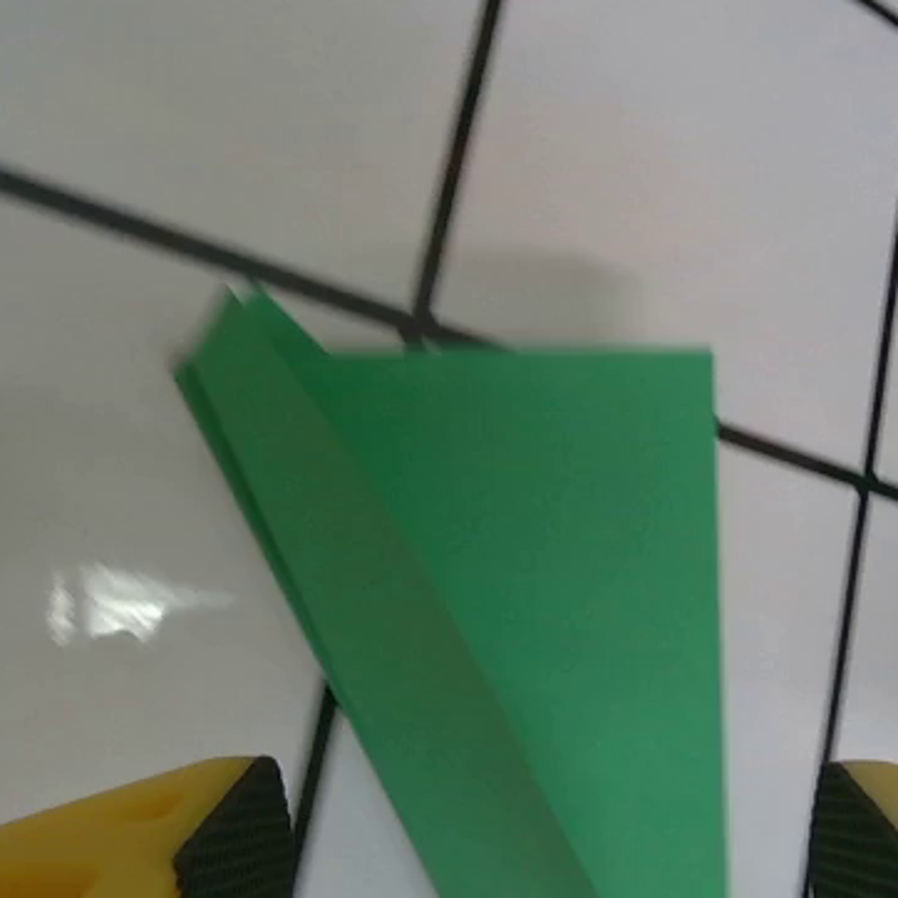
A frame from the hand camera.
Tell me how much farther the gripper must advance to line up with the plane at x=542, y=594.
(a) 0.112m
(b) 0.051m
b
State the lateral offset of the plane at x=542, y=594 with respect to the gripper tips. [metres]
Left 0.001m.
